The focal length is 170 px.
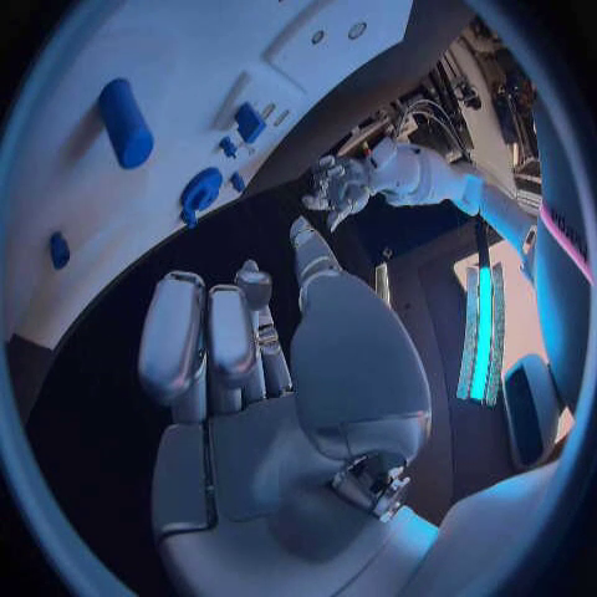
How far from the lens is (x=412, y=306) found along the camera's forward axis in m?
1.789

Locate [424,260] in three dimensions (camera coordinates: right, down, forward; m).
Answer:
(1.819, -0.435, 1.928)

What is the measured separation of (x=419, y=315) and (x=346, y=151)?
162.4cm

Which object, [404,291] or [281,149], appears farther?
[404,291]

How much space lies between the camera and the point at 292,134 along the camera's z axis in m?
0.242

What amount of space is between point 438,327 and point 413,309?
38.8cm

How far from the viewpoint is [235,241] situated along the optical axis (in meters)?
0.713

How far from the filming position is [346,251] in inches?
71.44

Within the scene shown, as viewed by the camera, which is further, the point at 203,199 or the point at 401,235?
the point at 401,235

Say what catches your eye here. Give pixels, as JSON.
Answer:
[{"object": "glowing strip", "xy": [483, 330]}]

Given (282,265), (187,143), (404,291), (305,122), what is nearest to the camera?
(187,143)

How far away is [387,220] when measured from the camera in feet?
7.546

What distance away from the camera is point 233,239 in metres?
0.706

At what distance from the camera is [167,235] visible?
202 millimetres

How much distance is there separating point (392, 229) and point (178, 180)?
2.858 metres

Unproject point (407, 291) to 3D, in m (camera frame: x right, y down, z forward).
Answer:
(1.491, -0.081, 1.946)

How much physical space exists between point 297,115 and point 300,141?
0.120m

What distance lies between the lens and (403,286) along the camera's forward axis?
2.030 meters
